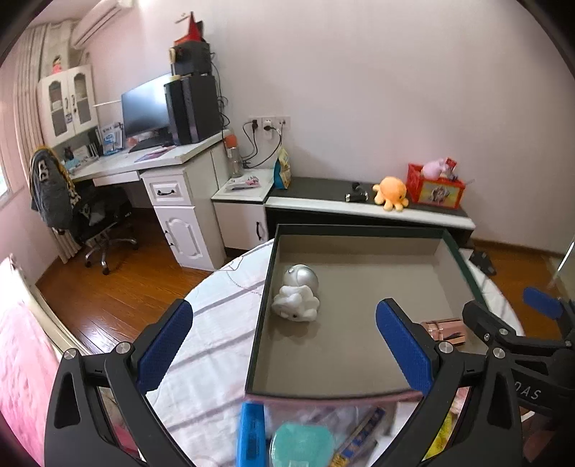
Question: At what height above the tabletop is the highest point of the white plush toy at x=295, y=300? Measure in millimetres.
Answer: It reaches 52 mm.

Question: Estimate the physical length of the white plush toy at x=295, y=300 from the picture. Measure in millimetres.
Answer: Probably 65 mm.

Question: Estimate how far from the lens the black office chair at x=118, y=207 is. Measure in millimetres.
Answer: Depth: 1304 mm.

